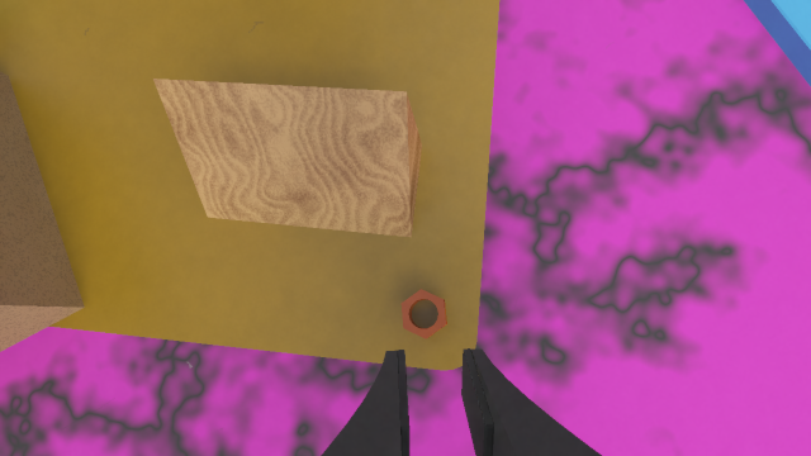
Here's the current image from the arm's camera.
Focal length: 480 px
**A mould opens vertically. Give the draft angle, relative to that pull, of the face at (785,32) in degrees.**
0

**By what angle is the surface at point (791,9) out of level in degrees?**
1

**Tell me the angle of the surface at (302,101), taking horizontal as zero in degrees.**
52

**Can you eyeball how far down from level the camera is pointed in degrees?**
77

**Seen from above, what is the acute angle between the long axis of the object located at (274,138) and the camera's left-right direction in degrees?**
7

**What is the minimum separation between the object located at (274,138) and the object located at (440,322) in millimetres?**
17

